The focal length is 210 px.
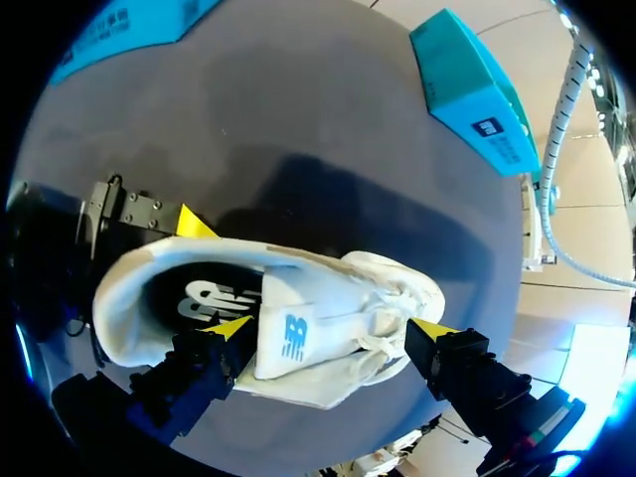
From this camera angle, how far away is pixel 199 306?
0.116m

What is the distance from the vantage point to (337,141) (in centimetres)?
20.8

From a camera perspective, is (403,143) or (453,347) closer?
(453,347)

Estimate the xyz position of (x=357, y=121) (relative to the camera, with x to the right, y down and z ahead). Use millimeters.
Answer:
(30, -147, 219)

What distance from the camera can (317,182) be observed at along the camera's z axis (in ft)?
0.656

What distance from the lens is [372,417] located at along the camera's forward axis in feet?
0.789

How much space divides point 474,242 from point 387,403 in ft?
1.082

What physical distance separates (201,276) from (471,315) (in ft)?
1.519

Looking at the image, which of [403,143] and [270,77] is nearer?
[270,77]

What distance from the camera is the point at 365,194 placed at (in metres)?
0.224

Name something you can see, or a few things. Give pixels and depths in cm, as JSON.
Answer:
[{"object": "dark insole", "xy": [198, 299], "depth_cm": 11.6}, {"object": "shoe tongue", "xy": [290, 339], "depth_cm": 9.3}]

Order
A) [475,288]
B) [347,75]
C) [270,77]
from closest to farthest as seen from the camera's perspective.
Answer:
1. [270,77]
2. [347,75]
3. [475,288]

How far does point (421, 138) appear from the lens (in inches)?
10.60

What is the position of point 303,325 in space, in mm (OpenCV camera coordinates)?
(-14, 41, 98)

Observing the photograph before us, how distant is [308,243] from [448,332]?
5.76 inches

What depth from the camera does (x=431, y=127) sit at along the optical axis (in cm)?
28.2

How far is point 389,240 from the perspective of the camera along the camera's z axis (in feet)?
0.785

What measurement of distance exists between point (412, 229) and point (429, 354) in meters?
0.204
